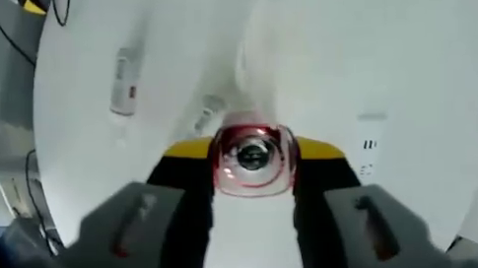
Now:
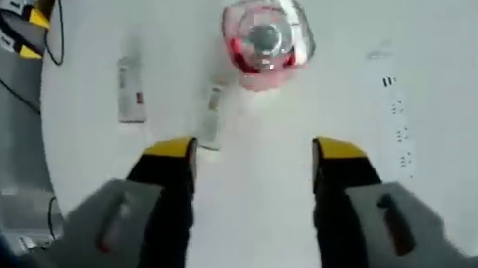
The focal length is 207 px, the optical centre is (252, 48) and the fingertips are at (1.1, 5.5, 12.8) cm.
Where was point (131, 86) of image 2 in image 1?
[127, 78]
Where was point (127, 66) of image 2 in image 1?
[126, 58]
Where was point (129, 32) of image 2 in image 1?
[139, 12]
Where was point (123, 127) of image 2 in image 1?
[112, 116]
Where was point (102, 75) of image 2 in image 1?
[101, 52]
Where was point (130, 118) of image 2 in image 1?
[120, 110]
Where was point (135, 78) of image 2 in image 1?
[133, 71]
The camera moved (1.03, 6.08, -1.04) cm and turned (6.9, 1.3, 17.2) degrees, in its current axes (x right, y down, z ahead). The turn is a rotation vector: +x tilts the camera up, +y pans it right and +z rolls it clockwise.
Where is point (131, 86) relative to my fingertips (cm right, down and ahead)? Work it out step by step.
Match in image 1: (127, 78)
Lens distortion: too large to triangulate
Estimated depth ≈ 21.2 cm
Right of the camera ≈ -14.3 cm
Down from the camera ≈ 4.5 cm
Offset = (right, down, depth) - fingertips = (-14.3, 4.5, 21.2) - (1.1, 5.5, 12.8) = (-15.4, -1.0, 8.4) cm
Is that point where the fingertips would close? no
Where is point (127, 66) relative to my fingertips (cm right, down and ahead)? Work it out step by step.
Match in image 1: (126, 58)
Lens distortion: too large to triangulate
Estimated depth ≈ 22.0 cm
Right of the camera ≈ -15.3 cm
Down from the camera ≈ 2.3 cm
Offset = (right, down, depth) - fingertips = (-15.3, 2.3, 22.0) - (1.1, 5.5, 12.8) = (-16.4, -3.2, 9.2) cm
Is that point where the fingertips would close? no
